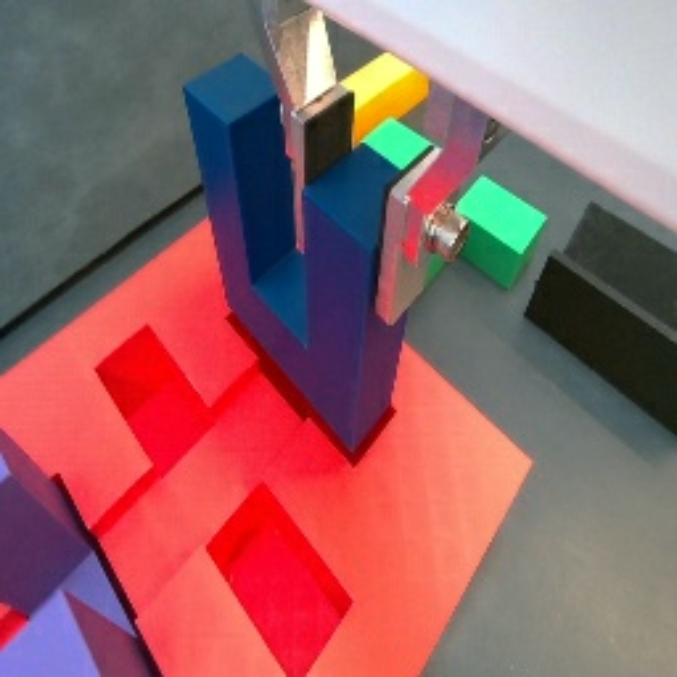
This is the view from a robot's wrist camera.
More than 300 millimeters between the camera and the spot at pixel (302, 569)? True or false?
False.
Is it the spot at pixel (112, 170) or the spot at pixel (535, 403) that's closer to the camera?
The spot at pixel (535, 403).
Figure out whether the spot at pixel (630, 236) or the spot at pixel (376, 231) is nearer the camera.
The spot at pixel (376, 231).
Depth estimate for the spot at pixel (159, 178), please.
362 millimeters.
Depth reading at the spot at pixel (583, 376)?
291 millimeters.
